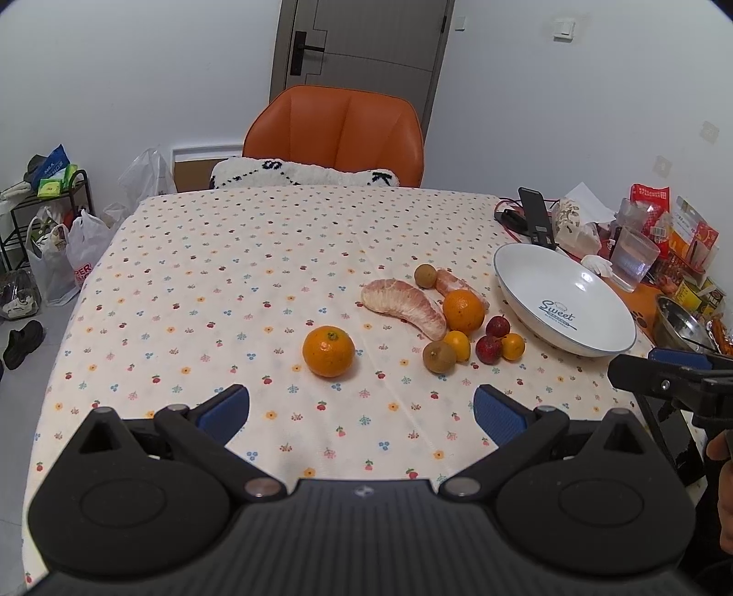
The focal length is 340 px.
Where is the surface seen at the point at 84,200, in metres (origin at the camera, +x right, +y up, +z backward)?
(-1.474, 0.556, -1.281)

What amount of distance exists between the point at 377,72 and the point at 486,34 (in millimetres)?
602

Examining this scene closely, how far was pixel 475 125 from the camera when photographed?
1375 mm

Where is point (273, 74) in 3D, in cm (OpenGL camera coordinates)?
(-43.4, 111.6, -132.3)

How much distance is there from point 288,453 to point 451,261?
31.7 cm

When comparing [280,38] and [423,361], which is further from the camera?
[280,38]

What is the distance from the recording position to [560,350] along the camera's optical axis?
1.069 feet

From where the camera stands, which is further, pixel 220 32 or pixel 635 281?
pixel 220 32

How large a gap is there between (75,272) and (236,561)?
160.6 centimetres

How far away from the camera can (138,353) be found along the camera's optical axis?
0.24 m

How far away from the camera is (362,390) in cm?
25.4

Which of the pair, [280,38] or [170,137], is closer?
[280,38]

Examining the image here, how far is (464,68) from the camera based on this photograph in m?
1.34

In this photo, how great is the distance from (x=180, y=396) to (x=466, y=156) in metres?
1.61

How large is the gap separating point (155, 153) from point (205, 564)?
5.509 ft

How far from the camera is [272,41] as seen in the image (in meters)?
1.22

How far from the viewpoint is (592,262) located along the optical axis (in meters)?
0.47

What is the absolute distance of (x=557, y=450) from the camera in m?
0.08

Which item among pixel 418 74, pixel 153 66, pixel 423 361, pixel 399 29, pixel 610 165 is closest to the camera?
pixel 423 361

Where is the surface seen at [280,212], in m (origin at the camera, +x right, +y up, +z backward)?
(-0.119, 0.134, -0.468)

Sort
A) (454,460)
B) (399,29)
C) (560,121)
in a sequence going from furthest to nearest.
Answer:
(399,29)
(560,121)
(454,460)

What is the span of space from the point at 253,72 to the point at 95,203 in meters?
1.09

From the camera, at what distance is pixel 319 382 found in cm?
25.4
